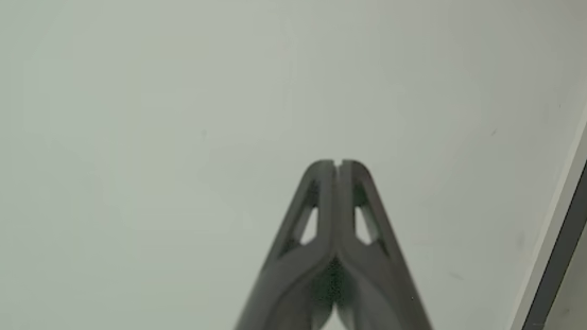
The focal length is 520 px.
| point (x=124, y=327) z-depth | 92 cm |
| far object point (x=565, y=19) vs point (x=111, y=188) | Point (x=111, y=188) |
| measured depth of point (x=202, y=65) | 68 cm |
